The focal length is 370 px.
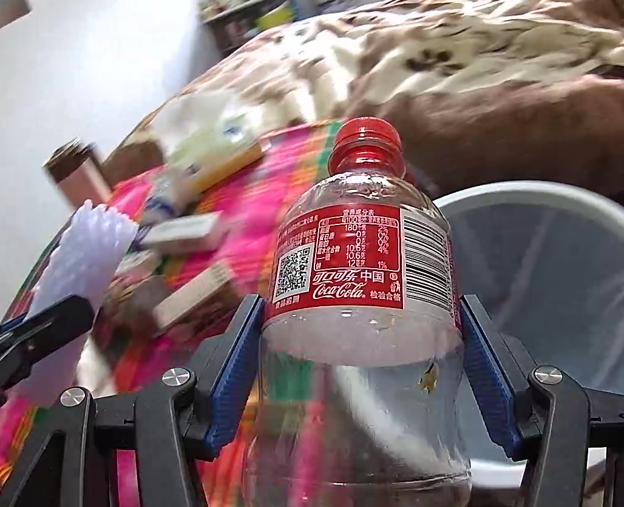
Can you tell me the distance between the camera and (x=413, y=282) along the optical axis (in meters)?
0.092

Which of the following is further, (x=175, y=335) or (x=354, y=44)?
(x=354, y=44)

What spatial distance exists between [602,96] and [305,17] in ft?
7.108

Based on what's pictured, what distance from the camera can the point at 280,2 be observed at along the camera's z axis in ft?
6.893

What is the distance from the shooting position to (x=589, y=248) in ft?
0.795

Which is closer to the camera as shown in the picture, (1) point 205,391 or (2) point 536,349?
(1) point 205,391

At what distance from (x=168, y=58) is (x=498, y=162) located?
2068 millimetres

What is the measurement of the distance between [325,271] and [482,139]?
499 mm

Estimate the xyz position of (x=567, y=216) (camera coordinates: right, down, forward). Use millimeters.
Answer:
(207, -25, 252)

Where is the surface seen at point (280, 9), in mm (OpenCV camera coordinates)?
(-244, -1547, 2026)

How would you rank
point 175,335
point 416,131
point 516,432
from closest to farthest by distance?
point 516,432 < point 175,335 < point 416,131

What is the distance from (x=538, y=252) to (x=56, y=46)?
1870mm

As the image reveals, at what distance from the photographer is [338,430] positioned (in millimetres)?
81

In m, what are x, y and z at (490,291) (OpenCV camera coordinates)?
(0.179, 0.042, 0.347)

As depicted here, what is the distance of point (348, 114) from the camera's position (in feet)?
2.051

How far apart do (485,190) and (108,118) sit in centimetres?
179.4

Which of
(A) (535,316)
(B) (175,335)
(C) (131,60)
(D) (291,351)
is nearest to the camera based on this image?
(D) (291,351)

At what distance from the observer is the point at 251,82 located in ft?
3.220

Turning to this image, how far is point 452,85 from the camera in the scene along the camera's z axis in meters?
0.607

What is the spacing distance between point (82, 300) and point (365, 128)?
15.1 cm

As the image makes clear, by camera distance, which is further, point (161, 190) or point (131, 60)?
point (131, 60)

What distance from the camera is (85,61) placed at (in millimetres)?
1367

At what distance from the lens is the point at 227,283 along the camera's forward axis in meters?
0.288
